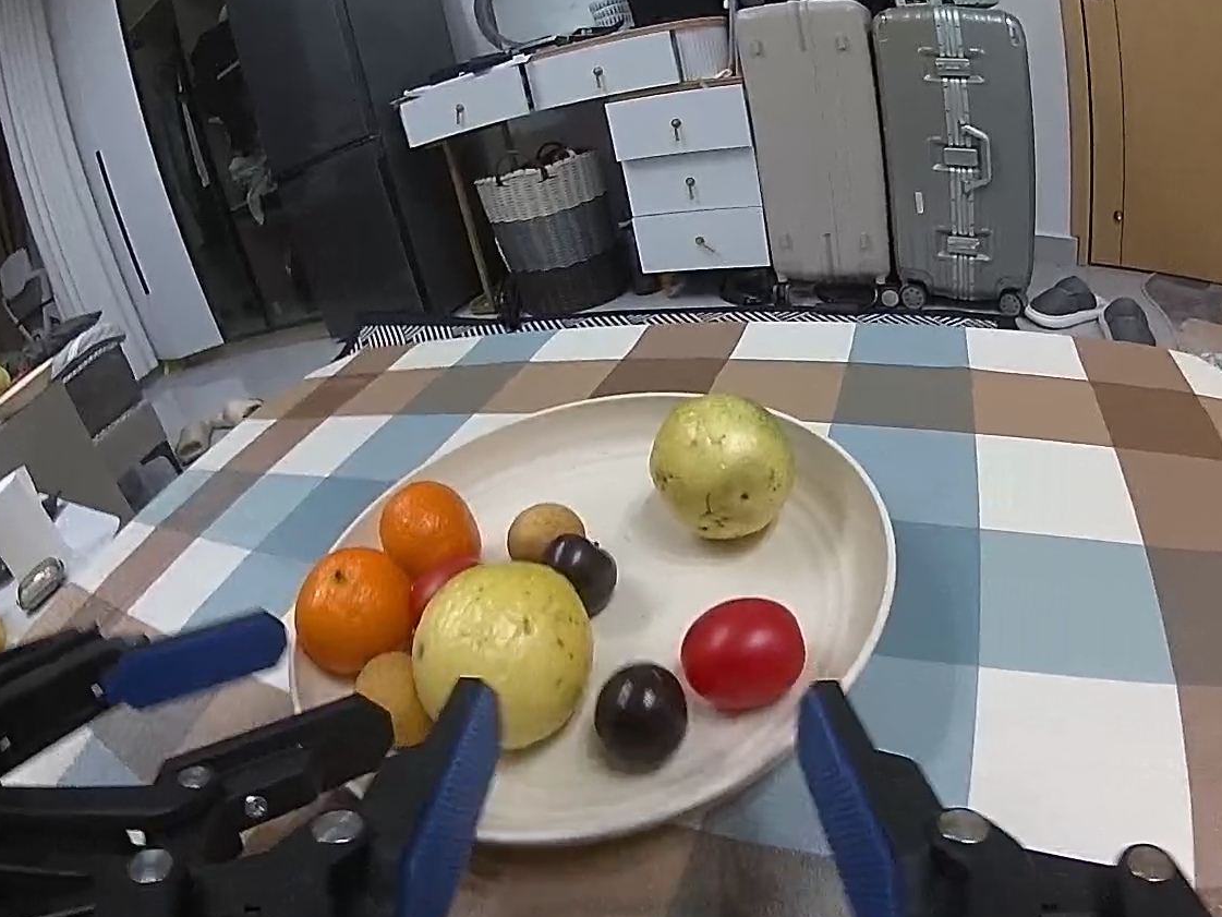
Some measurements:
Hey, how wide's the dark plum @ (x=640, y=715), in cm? 2.4 cm
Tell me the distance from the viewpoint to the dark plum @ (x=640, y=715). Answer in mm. 163 mm
